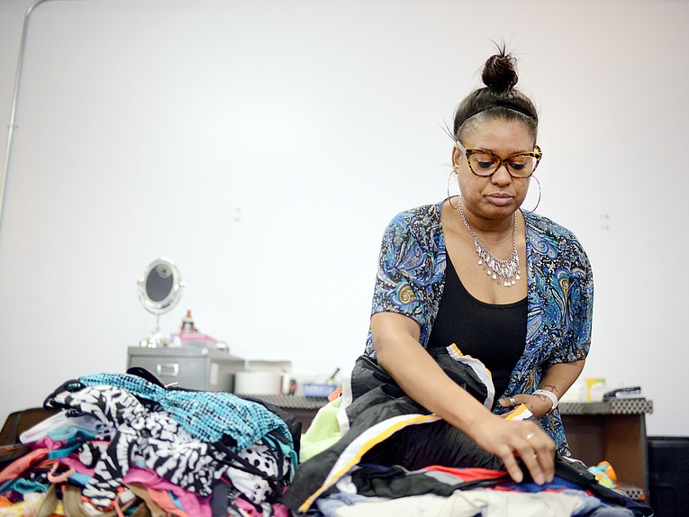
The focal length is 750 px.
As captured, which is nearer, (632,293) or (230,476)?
(230,476)

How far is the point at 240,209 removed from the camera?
155 inches

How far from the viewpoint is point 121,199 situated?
4.03 metres

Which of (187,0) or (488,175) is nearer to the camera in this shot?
(488,175)

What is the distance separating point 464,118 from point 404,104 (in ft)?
8.41

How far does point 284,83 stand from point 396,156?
0.76 m

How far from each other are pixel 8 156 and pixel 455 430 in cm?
374

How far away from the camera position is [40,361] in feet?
12.7

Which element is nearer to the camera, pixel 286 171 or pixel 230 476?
pixel 230 476

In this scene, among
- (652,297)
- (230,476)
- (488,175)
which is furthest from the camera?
(652,297)

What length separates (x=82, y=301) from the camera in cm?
392

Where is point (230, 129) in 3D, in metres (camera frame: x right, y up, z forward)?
(-0.62, 0.70, 4.08)

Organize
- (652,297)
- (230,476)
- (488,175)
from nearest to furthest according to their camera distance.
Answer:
(230,476) < (488,175) < (652,297)

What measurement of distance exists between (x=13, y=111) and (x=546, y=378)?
3.66m

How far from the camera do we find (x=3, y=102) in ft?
13.9

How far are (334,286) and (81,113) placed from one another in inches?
68.5

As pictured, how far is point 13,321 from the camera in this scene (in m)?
3.95

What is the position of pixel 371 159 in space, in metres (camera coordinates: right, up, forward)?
(0.14, 0.52, 3.98)

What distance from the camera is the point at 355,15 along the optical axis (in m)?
4.21

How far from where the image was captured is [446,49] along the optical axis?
13.5 ft

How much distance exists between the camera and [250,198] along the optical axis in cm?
396

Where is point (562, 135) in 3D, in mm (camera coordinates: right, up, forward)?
(1150, 648, 3960)

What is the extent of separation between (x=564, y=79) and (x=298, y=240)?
5.52 ft
